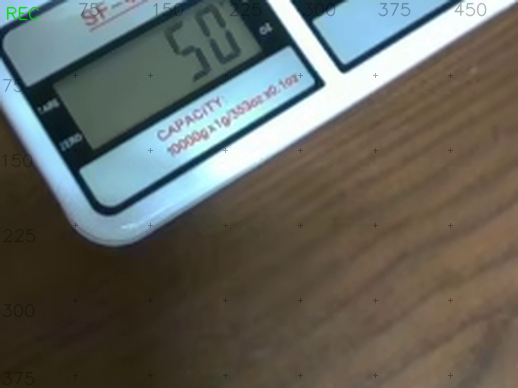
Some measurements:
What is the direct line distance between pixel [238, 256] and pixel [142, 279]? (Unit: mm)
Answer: about 25 mm
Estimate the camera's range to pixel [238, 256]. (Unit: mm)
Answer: about 193 mm
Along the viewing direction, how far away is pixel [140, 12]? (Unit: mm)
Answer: about 186 mm
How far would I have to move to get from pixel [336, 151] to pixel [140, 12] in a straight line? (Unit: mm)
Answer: about 65 mm
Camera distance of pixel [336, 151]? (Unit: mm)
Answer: about 205 mm
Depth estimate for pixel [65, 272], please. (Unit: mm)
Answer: about 186 mm
